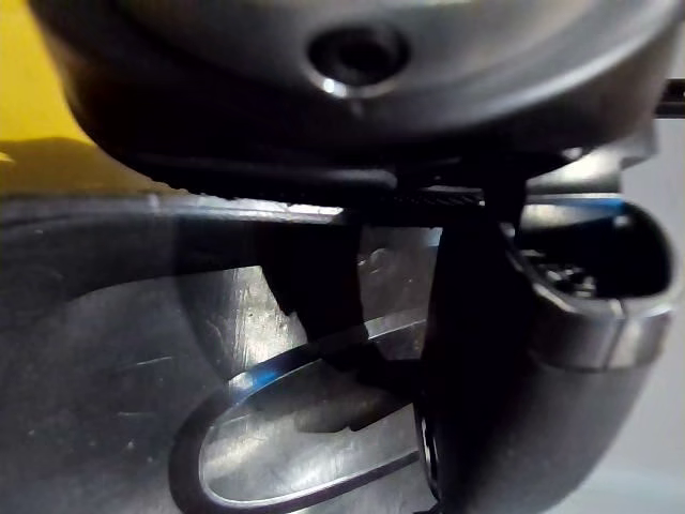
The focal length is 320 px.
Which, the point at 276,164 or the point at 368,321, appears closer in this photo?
the point at 276,164

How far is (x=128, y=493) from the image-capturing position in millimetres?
77

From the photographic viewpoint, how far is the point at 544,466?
61 millimetres

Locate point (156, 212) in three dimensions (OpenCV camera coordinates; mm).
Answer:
(-40, -12, 64)

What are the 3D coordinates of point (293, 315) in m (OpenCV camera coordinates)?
(-0.017, 0.011, 0.086)

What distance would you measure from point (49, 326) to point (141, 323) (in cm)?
1.5

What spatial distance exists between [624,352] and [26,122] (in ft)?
0.368

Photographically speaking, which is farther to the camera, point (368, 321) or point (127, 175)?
point (368, 321)

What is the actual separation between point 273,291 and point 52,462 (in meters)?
0.058

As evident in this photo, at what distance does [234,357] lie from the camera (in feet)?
0.274

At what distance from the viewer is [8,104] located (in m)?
0.062

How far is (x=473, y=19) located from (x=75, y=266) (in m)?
0.077

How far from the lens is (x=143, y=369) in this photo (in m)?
0.073

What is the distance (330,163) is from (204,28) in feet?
0.078

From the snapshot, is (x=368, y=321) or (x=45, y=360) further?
(x=368, y=321)

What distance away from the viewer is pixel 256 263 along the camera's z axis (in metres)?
0.078

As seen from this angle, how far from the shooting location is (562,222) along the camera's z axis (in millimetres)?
54

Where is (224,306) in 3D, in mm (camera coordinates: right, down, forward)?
(-32, 8, 78)

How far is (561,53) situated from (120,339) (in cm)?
9.2

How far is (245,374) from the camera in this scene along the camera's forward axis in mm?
86

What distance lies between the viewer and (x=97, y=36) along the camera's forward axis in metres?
0.040
